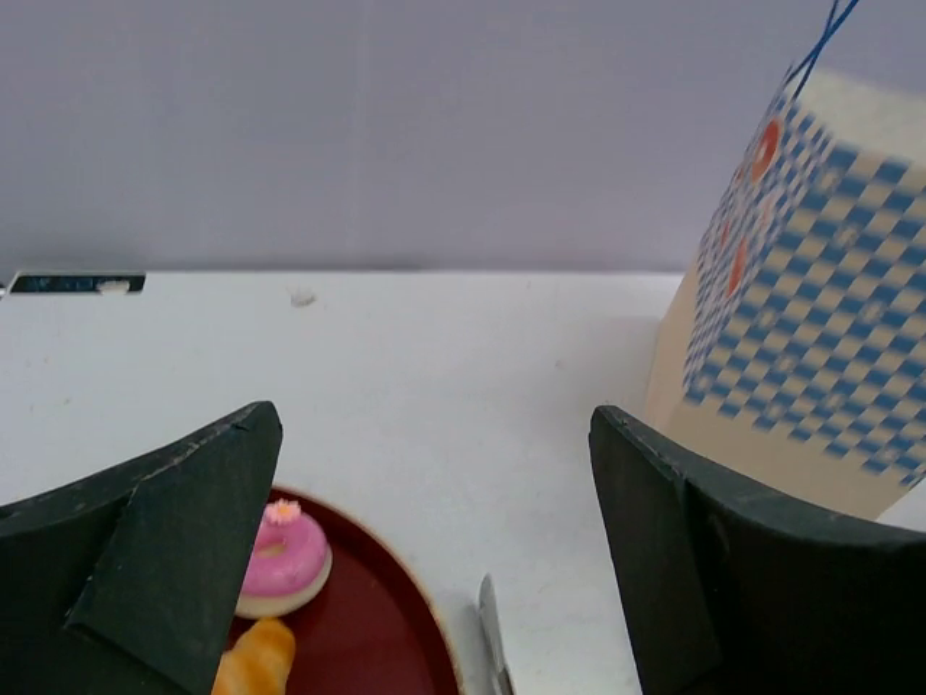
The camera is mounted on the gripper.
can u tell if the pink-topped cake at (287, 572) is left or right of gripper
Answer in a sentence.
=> Aligning the TCP with the pink-topped cake at (287, 572) requires a shift to the left.
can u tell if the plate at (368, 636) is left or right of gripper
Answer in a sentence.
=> Aligning the TCP with the plate at (368, 636) requires a shift to the left.
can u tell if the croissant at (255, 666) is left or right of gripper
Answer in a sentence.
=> Aligning the TCP with the croissant at (255, 666) requires a shift to the left.
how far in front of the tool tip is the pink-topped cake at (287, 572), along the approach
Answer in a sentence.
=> Ignoring sideways offset, the pink-topped cake at (287, 572) is ahead of the fingertips along the tool axis by 22 millimeters.
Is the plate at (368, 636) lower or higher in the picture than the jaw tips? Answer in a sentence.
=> The plate at (368, 636) is lower in the picture.
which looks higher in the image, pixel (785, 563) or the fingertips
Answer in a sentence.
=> The fingertips are higher in the image.
